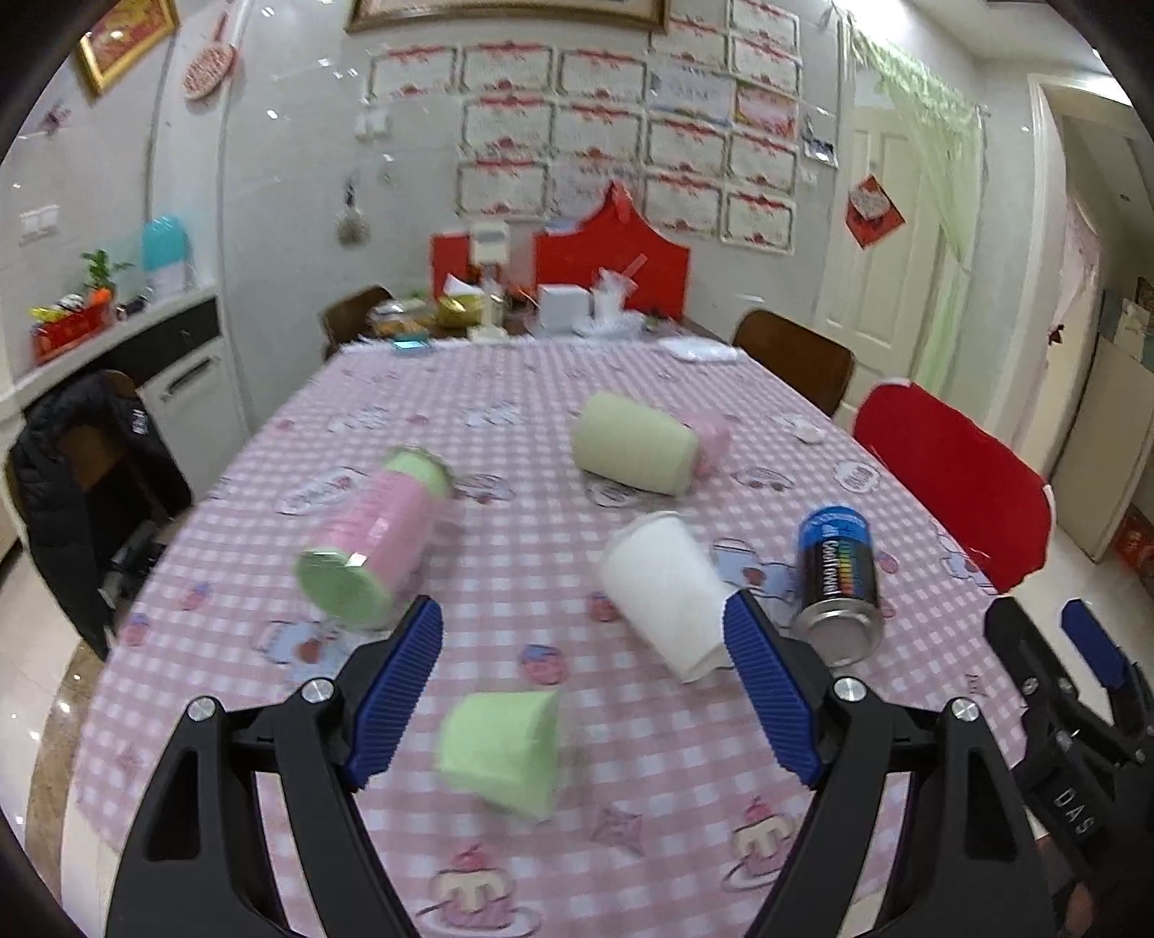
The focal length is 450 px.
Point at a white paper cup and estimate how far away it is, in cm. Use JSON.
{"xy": [655, 571], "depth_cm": 24.8}
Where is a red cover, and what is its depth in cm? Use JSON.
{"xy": [919, 441], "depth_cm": 60.0}
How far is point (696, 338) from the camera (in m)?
0.92
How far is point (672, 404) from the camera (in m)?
0.61
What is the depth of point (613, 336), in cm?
86.4
